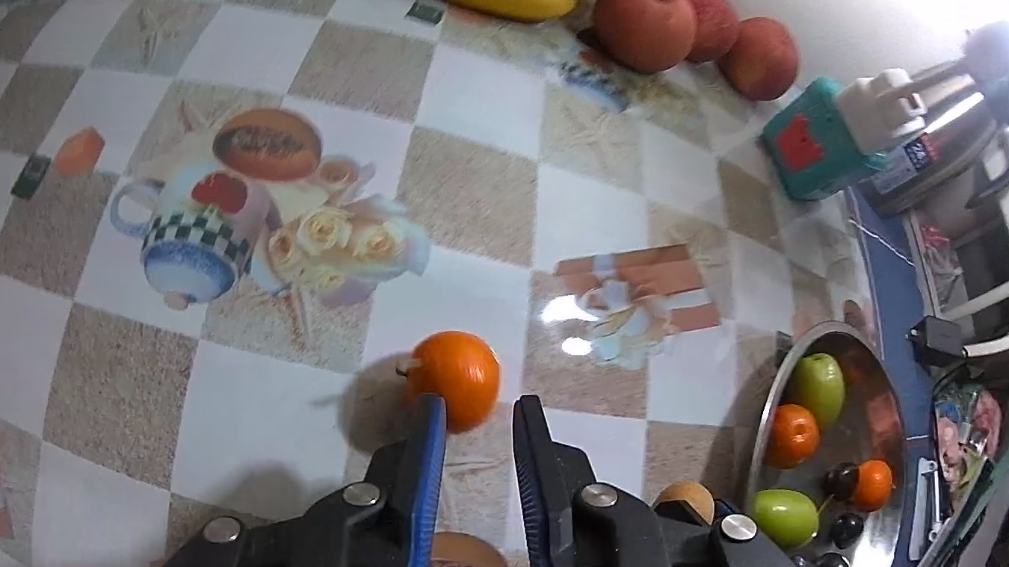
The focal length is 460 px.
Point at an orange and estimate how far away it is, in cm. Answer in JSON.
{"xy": [451, 365], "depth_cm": 15.1}
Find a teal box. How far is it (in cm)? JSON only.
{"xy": [809, 143], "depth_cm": 27.7}
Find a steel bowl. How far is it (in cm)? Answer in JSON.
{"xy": [846, 436], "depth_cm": 24.9}
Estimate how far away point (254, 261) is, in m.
0.172
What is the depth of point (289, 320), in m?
0.170
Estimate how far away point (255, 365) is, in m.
0.161
